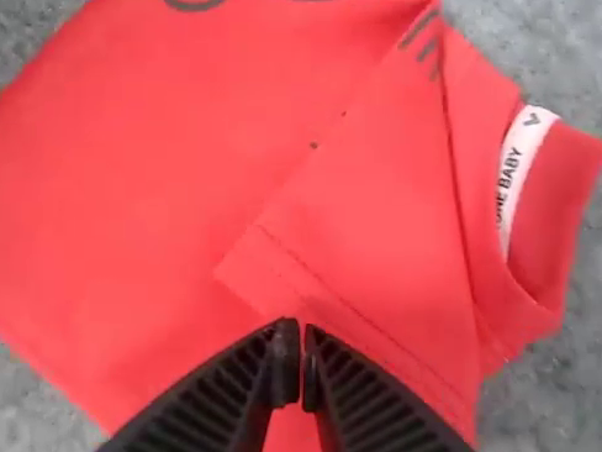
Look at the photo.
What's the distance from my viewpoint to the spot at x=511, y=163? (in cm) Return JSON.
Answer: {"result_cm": 18.0}
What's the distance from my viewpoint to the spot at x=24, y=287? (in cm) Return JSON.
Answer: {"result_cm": 16.1}
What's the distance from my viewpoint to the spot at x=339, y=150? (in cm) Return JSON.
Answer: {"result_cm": 17.3}
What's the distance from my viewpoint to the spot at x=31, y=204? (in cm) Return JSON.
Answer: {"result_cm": 16.2}
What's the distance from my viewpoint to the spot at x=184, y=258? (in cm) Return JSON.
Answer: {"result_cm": 16.4}
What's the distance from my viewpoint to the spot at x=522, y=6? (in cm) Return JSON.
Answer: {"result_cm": 19.4}
